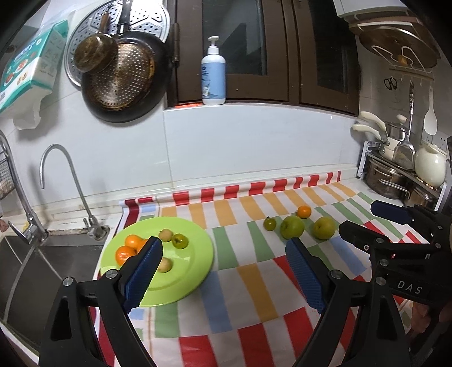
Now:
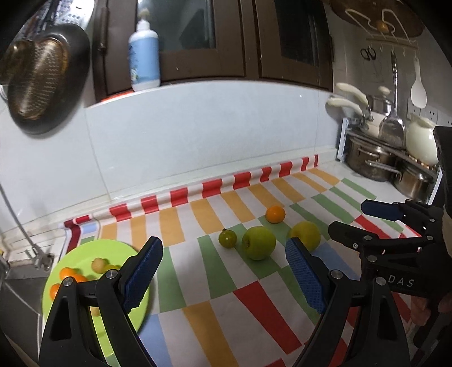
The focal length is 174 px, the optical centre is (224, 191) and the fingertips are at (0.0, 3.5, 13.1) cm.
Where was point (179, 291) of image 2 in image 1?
[234, 256]
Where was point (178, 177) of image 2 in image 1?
[232, 176]
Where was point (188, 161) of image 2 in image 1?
[241, 165]
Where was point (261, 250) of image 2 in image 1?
[294, 233]
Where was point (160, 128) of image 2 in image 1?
[223, 137]
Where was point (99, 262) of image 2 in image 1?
[167, 232]
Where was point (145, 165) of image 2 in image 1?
[208, 163]
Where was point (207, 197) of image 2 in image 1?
[252, 195]
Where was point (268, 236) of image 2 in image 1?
[300, 224]
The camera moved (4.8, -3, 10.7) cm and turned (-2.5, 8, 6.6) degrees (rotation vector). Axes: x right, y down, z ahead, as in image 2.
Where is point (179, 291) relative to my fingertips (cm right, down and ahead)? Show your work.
Same point in image 1: (234, 256)
Lens distortion: too large to triangulate
Depth ~ 20.0 cm
Right of the camera ~ -5.9 cm
Down from the camera ~ 13.3 cm
Offset = (right, down, depth) - fingertips = (-5.9, 13.3, 20.0) - (0.0, 3.5, 13.1) = (-5.9, 9.8, 6.9) cm
Between the fingers? no
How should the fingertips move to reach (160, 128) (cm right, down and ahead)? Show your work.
Same point in image 1: (223, 137)
Lens distortion: too large to triangulate
Depth ~ 30.2 cm
Right of the camera ~ -12.2 cm
Down from the camera ~ -12.1 cm
Offset = (right, down, depth) - fingertips = (-12.2, -12.1, 30.2) - (0.0, 3.5, 13.1) = (-12.2, -15.6, 17.1) cm
Between the fingers? no
